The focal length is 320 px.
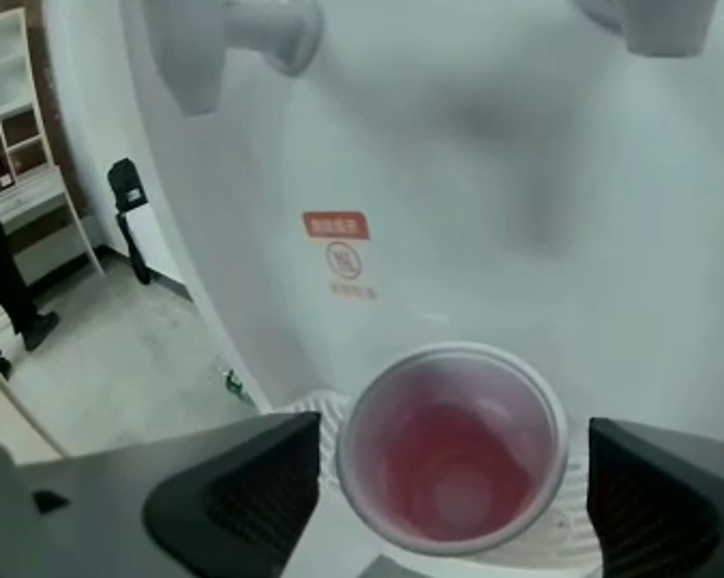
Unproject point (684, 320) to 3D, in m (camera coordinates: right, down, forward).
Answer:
(0.106, 0.013, 0.074)

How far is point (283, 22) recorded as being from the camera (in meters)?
0.100

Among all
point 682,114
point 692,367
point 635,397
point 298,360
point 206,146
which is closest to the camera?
point 682,114

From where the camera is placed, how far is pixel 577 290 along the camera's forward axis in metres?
0.095

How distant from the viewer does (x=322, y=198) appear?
138 millimetres

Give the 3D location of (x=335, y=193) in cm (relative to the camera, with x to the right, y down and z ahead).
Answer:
(-1.2, -3.9, 13.2)

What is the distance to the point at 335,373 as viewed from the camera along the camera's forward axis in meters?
0.212

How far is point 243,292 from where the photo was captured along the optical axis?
0.184 meters

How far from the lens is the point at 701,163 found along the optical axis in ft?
0.170

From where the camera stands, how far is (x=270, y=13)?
0.096 m

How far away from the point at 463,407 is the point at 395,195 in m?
0.077

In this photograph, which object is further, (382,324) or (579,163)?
(382,324)

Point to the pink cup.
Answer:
(448, 450)

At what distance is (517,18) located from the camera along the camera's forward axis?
64mm

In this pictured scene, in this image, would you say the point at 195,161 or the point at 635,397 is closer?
the point at 635,397

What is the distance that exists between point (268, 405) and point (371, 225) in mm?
150

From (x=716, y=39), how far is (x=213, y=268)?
21.8 cm

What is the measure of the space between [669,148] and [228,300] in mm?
204
